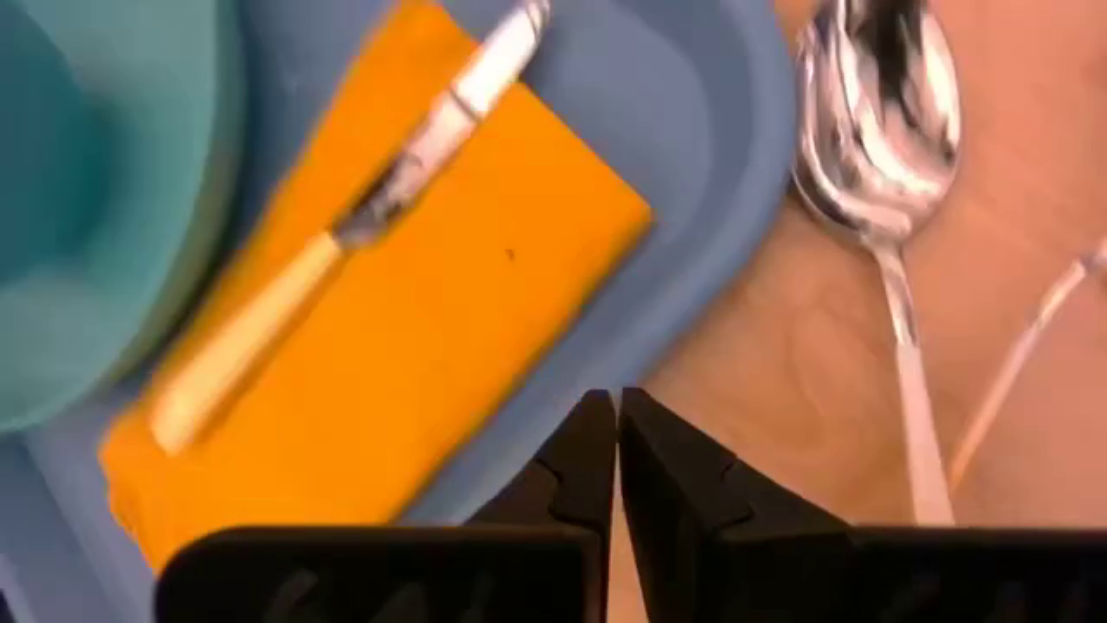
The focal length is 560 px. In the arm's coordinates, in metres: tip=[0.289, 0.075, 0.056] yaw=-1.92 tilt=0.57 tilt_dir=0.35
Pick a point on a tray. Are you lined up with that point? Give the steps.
Tray: pixel (663, 75)
Spot straight below the gripper: (679, 387)
Error right in the picture ~ -0.003 m
Error up in the picture ~ 0.099 m
Picture right, in the arm's axes = (cos(yaw), sin(yaw)) = (cos(-1.92), sin(-1.92)) = (-0.342, -0.940)
Picture up, in the arm's axes = (-sin(yaw), cos(yaw)) = (0.940, -0.342)
Move = error right * picture right + error up * picture up = -0.003 * (-0.342, -0.940) + 0.099 * (0.940, -0.342) = (0.094, -0.031) m
New position = tip + move = (0.289, 0.075) + (0.094, -0.031) = (0.383, 0.044) m
Distance to move = sqrt(0.094**2 + (-0.031)**2) = 0.099 m
Lined up (within 0.02 m)? 0.099 >= 0.02, so no
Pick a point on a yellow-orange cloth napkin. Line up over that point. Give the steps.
Yellow-orange cloth napkin: pixel (447, 303)
Spot straight below the gripper: (679, 387)
Error right in the picture ~ -0.078 m
Error up in the picture ~ 0.027 m
Picture right, in the arm's axes = (cos(yaw), sin(yaw)) = (cos(-1.92), sin(-1.92)) = (-0.342, -0.940)
Picture up, in the arm's axes = (-sin(yaw), cos(yaw)) = (0.940, -0.342)
Move = error right * picture right + error up * picture up = -0.078 * (-0.342, -0.940) + 0.027 * (0.940, -0.342) = (0.052, 0.064) m
New position = tip + move = (0.289, 0.075) + (0.052, 0.064) = (0.341, 0.139) m
Distance to move = sqrt(0.052**2 + 0.064**2) = 0.082 m
Already lined up (within 0.02 m)? 0.082 >= 0.02, so no
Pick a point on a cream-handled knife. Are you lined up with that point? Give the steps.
Cream-handled knife: pixel (204, 381)
Spot straight below the gripper: (679, 387)
Error right in the picture ~ -0.183 m
Error up in the picture ~ -0.002 m
Picture right, in the arm's axes = (cos(yaw), sin(yaw)) = (cos(-1.92), sin(-1.92)) = (-0.342, -0.940)
Picture up, in the arm's axes = (-sin(yaw), cos(yaw)) = (0.940, -0.342)
Move = error right * picture right + error up * picture up = -0.183 * (-0.342, -0.940) + (-0.002) * (0.940, -0.342) = (0.061, 0.173) m
New position = tip + move = (0.289, 0.075) + (0.061, 0.173) = (0.350, 0.248) m
Distance to move = sqrt(0.061**2 + 0.173**2) = 0.183 m
Lined up (within 0.02 m)? 0.183 >= 0.02, so no
